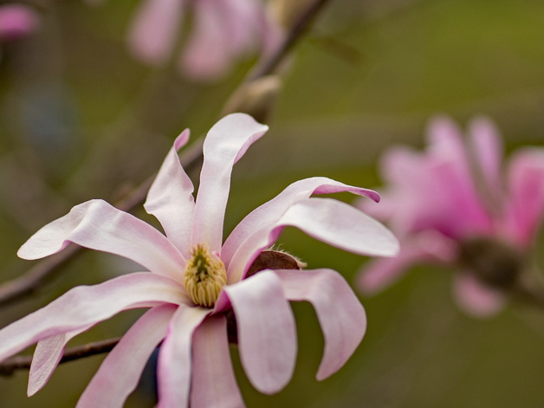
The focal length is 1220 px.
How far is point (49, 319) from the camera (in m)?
0.26
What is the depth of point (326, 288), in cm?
26.1
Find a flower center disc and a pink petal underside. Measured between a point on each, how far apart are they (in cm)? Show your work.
Flower center disc: at (204, 276), depth ~ 27.7 cm
Pink petal underside: at (76, 314), depth ~ 26.1 cm
Gap in the image plane ~ 2.7 cm
Depth gap = 27.7 - 26.1 = 1.6 cm
Total distance = sqrt(gap in the image plane**2 + depth gap**2) = sqrt(2.7**2 + 1.6**2) = 3.1 cm
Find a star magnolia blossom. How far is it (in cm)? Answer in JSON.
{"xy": [191, 320], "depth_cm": 26.6}
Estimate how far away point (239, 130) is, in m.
0.29
